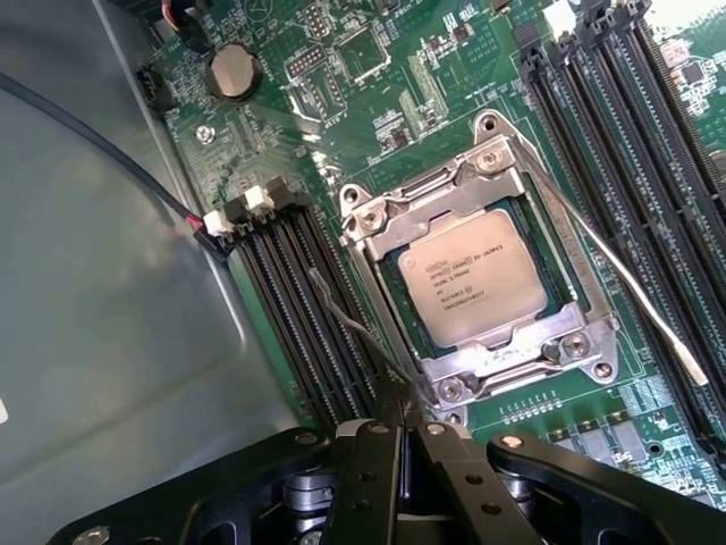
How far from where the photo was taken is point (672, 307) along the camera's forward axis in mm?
143

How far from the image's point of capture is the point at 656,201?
0.141m

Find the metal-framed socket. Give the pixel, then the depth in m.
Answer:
(368, 215), 0.166 m

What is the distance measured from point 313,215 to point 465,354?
0.257 ft

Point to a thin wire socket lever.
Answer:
(347,325)

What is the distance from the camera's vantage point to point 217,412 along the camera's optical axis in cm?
15.7

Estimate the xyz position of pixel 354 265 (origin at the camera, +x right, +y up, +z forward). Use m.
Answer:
(-0.003, 0.005, 0.174)

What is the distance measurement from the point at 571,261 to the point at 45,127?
0.176 meters

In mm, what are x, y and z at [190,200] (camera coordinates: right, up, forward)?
(-74, 33, 191)

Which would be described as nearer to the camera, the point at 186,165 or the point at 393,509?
the point at 393,509

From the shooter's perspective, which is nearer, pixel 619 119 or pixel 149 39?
pixel 619 119

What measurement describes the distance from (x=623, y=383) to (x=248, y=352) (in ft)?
0.462

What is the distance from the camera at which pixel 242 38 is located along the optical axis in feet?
0.590

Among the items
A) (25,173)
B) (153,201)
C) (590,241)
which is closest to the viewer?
(25,173)

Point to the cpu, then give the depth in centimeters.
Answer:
(470, 278), 15.6 centimeters

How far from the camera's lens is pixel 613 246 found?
14.6 centimetres

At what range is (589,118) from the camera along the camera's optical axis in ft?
0.472

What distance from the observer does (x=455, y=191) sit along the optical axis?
0.507 ft

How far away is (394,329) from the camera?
0.172m

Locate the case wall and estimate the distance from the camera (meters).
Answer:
(102, 341), 0.127 meters

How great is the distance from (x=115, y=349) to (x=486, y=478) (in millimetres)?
107
